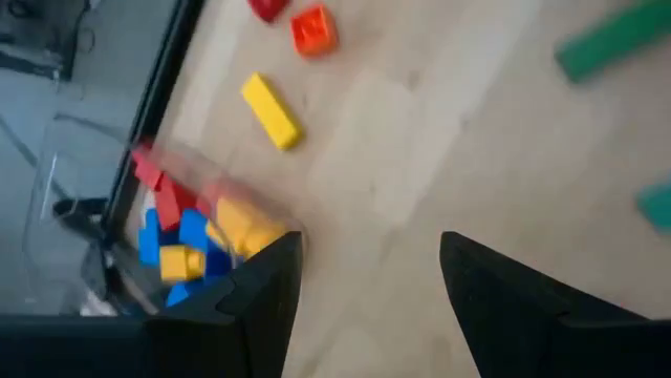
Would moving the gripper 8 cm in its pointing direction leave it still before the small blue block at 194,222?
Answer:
yes
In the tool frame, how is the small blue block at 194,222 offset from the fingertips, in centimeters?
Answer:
left 14.4, down 7.7, forward 18.8
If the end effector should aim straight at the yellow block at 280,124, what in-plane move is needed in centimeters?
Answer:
left 6.2, up 1.0
